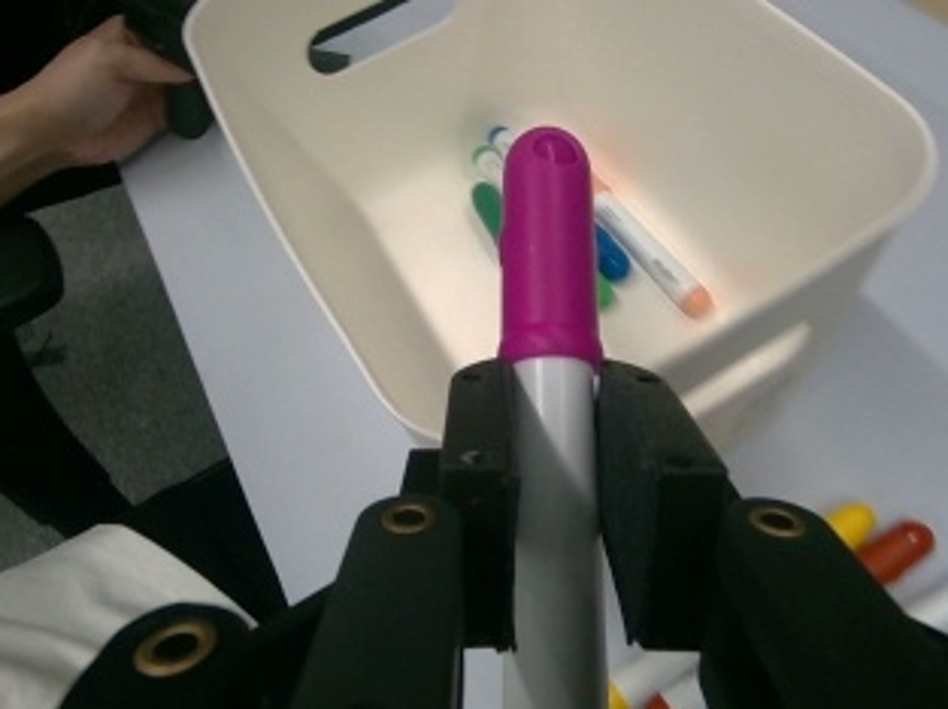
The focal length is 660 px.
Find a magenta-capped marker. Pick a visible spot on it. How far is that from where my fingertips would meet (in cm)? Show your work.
Where the fingertips would meet: pixel (539, 402), depth ≈ 11.2 cm
Magenta-capped marker: pixel (549, 274), depth ≈ 11.9 cm
Forward = object depth − fingertip depth = 11.9 − 11.2 = 0.7 cm
Right of the fingertips ≈ 0.2 cm
Down from the fingertips ≈ -2.3 cm
Total distance = √(forward² + right² + down²) = √(0.7² + 0.2² + (-2.3)²) = 2.4 cm
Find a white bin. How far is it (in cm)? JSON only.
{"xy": [828, 104], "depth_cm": 22.1}
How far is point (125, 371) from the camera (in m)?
1.254
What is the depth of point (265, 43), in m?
0.307
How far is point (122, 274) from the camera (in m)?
1.387
